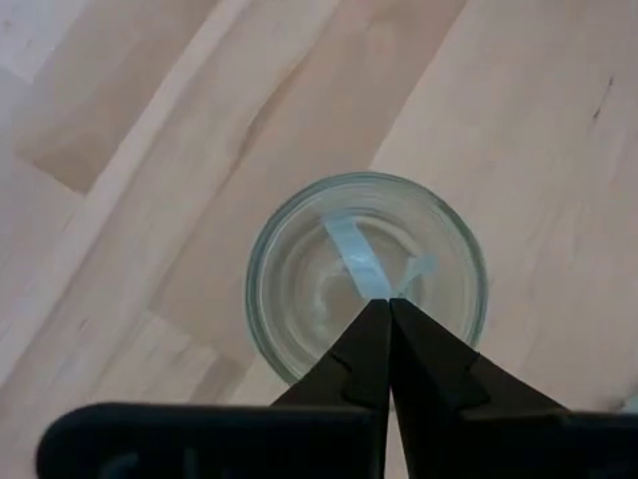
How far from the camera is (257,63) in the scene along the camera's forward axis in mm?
184

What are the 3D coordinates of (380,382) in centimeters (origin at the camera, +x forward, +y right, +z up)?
(6.4, 0.9, -2.1)

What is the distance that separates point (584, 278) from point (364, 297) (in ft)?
0.302

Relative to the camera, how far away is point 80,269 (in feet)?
0.558

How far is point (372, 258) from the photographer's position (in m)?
0.172

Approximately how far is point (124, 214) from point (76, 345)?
0.173 ft

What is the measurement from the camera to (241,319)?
0.552ft

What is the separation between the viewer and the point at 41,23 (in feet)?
0.606

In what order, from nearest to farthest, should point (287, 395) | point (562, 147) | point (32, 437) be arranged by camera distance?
point (287, 395) < point (32, 437) < point (562, 147)

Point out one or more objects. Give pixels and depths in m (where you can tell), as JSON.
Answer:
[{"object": "pale green Stevia packet", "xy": [355, 253], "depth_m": 0.171}, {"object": "small clear cup", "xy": [356, 280]}]

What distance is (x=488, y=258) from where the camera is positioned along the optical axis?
6.84 inches

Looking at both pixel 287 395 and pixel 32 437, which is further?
pixel 32 437

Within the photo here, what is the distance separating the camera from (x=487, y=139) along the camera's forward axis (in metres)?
0.181

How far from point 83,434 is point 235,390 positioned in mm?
135

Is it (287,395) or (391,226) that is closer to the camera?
(287,395)

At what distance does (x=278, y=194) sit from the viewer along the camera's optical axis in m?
0.176

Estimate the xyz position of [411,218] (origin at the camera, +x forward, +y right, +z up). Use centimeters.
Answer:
(17.3, 3.7, 0.8)

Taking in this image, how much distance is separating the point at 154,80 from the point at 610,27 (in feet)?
0.669
